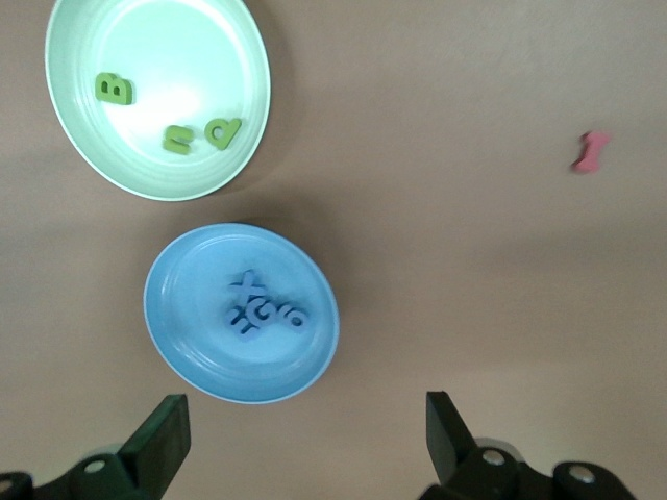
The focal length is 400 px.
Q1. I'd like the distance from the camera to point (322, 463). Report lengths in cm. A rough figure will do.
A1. 48cm

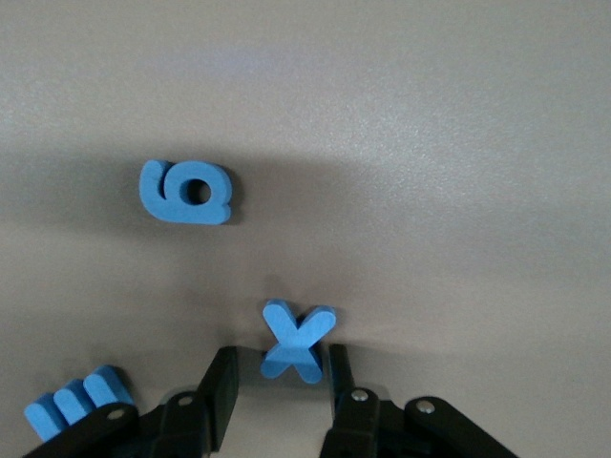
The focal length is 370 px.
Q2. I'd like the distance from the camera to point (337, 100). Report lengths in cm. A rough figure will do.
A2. 14cm

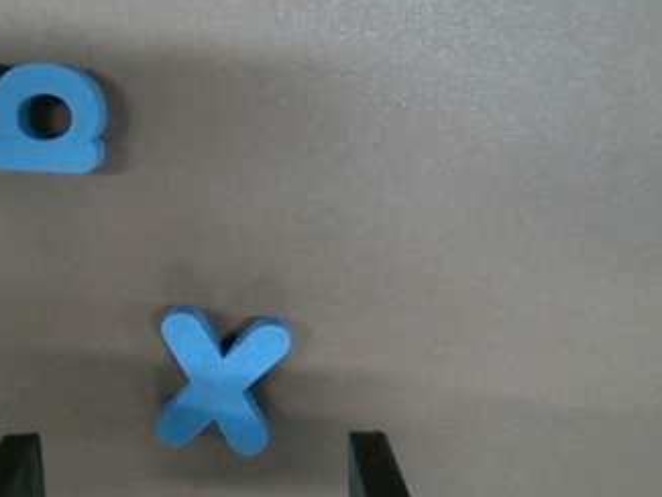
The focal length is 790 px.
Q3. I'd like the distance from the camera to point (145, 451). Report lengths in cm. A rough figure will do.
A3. 19cm

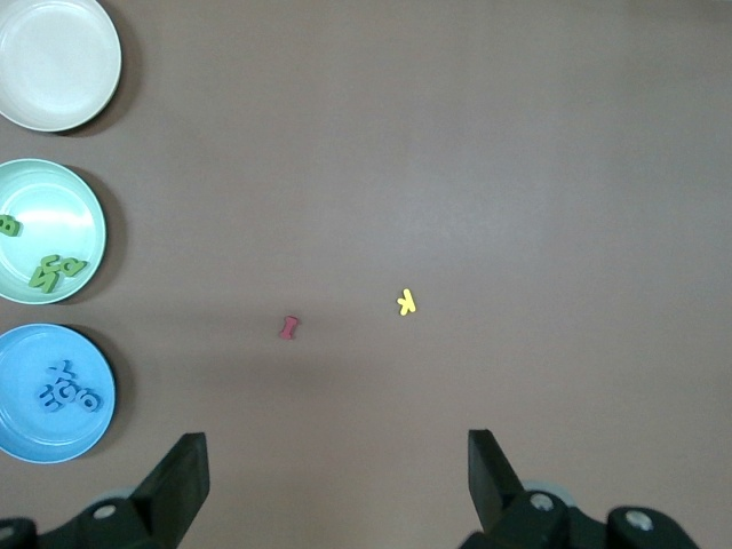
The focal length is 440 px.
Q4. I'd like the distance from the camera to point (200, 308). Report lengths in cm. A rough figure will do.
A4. 63cm

